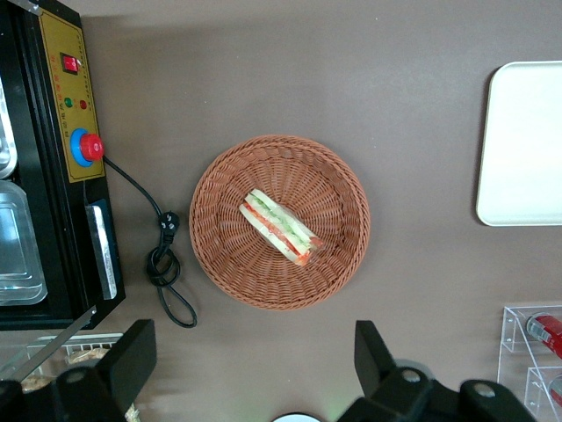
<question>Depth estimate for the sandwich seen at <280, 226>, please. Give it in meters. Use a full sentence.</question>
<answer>The sandwich seen at <280, 226> has a depth from the camera of 0.51 m.</answer>
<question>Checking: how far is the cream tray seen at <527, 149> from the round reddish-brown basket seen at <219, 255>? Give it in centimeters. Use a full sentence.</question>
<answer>The direct distance between the cream tray seen at <527, 149> and the round reddish-brown basket seen at <219, 255> works out to 55 cm.</answer>
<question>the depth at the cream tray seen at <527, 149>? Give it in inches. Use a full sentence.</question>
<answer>The distance from the camera to the cream tray seen at <527, 149> is 22 in.</answer>
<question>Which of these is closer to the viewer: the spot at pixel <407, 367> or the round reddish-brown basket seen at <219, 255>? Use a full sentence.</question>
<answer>In this photo, of the spot at pixel <407, 367> and the round reddish-brown basket seen at <219, 255>, the one closer to the camera is the spot at pixel <407, 367>.</answer>
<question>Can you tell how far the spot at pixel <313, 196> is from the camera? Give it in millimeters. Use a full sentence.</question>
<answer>The distance from the camera to the spot at pixel <313, 196> is 579 mm.</answer>
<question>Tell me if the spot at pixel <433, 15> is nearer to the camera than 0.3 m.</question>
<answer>No</answer>
